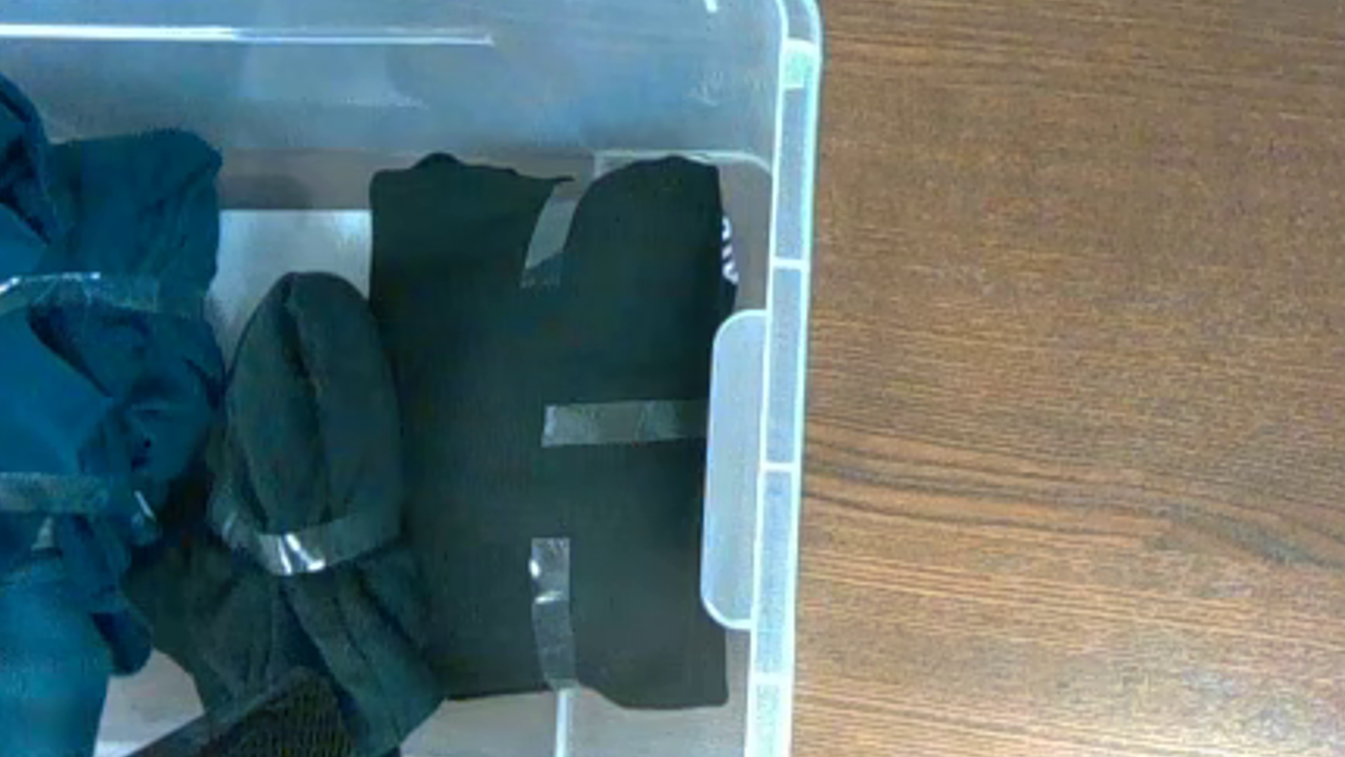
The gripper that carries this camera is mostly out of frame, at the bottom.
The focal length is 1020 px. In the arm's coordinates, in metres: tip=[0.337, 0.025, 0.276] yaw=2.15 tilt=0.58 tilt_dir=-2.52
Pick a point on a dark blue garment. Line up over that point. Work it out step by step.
Dark blue garment: at (64, 389)
Going straight down, the gripper lands at: (847, 562)
Error right in the image ≈ -0.248 m
Error up in the image ≈ 0.056 m
Image right, in the arm's axes = (cos(yaw), sin(yaw)) = (cos(2.15), sin(2.15)) = (-0.547, 0.837)
Image up, in the arm's axes = (-sin(yaw), cos(yaw)) = (-0.837, -0.547)
Move = error right × image right + error up × image up = -0.248 × (-0.547, 0.837) + 0.056 × (-0.837, -0.547) = (0.089, -0.238) m
Goal = tip + move = (0.337, 0.025) + (0.089, -0.238) = (0.426, -0.213) m
Distance to move = √(0.089² + (-0.238)²) = 0.254 m
Already lined up (within 0.02 m)? 0.254 ≥ 0.02, so no
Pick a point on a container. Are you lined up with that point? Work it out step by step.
Container: at (542, 51)
Going straight down, the gripper lands at: (847, 562)
Error right in the image ≈ -0.097 m
Error up in the image ≈ 0.164 m
Image right, in the arm's axes = (cos(yaw), sin(yaw)) = (cos(2.15), sin(2.15)) = (-0.547, 0.837)
Image up, in the arm's axes = (-sin(yaw), cos(yaw)) = (-0.837, -0.547)
Move = error right × image right + error up × image up = -0.097 × (-0.547, 0.837) + 0.164 × (-0.837, -0.547) = (-0.084, -0.171) m
Goal = tip + move = (0.337, 0.025) + (-0.084, -0.171) = (0.253, -0.146) m
Distance to move = √((-0.084)² + (-0.171)²) = 0.191 m
Lined up (within 0.02 m)? 0.191 ≥ 0.02, so no
